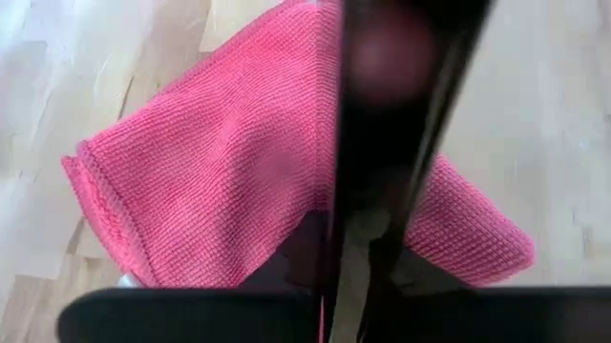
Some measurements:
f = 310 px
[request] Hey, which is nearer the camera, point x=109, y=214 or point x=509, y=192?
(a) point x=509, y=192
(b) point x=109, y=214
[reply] (b) point x=109, y=214
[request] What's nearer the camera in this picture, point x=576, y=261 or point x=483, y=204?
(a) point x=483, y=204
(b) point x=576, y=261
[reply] (a) point x=483, y=204
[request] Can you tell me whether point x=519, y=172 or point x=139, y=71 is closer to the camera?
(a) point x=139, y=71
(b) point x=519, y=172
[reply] (b) point x=519, y=172
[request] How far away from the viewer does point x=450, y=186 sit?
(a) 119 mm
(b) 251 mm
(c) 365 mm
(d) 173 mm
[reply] (a) 119 mm
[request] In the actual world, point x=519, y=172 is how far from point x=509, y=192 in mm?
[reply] 12 mm
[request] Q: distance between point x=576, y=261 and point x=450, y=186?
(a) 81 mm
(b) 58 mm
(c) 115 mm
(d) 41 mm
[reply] (a) 81 mm
